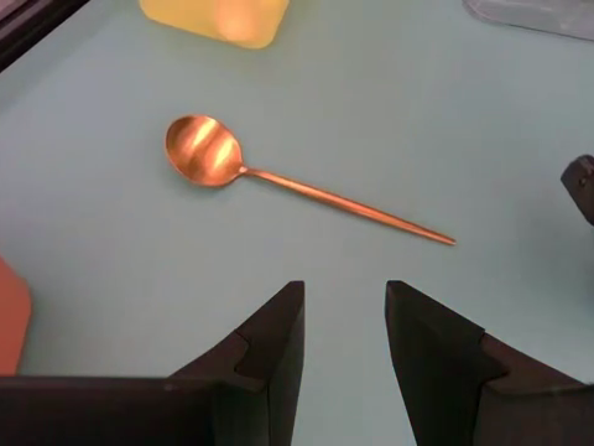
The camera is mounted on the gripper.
fingertip plane to the copper spoon near (204,148): 16.1 centimetres
left or right from the fingertips to the copper spoon near (204,148): Left
the copper spoon near (204,148) vert. offset from the gripper axis, wrist cam: Up: 1.6 centimetres
